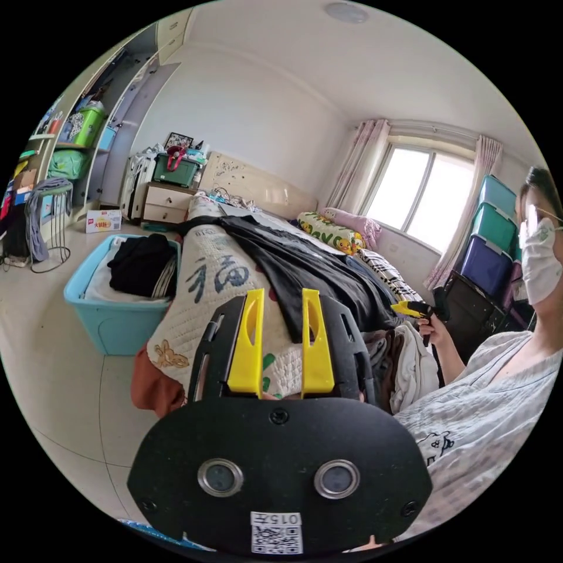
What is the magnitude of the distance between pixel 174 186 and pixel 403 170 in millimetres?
4803

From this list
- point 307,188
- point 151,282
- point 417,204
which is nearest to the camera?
point 151,282

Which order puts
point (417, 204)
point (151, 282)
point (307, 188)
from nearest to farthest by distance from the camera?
point (151, 282) < point (417, 204) < point (307, 188)

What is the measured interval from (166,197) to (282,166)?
2.642 metres

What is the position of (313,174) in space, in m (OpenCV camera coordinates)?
(0.796, -2.925, 3.670)

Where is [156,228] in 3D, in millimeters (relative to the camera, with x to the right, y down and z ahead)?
(-2110, -981, 2180)

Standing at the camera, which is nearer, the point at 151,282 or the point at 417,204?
the point at 151,282

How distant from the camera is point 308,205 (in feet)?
13.301

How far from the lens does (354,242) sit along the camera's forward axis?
2628 millimetres

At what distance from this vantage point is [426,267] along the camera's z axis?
2173 mm

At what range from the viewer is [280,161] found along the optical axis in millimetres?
3204

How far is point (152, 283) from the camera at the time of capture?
2.412ft

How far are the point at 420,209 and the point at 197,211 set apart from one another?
382.8 cm

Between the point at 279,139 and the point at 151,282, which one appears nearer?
the point at 151,282

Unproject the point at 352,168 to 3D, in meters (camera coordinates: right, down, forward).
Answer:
(1.722, -2.930, 3.227)

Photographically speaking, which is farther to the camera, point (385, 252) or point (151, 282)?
point (385, 252)

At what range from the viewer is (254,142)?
274.0cm

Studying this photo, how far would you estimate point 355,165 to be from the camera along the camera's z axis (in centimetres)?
319.3

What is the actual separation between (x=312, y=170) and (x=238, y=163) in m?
1.884

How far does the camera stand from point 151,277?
741mm

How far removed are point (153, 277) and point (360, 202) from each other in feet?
13.341

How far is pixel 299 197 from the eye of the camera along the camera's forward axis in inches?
151.56

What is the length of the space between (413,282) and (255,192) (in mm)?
3666
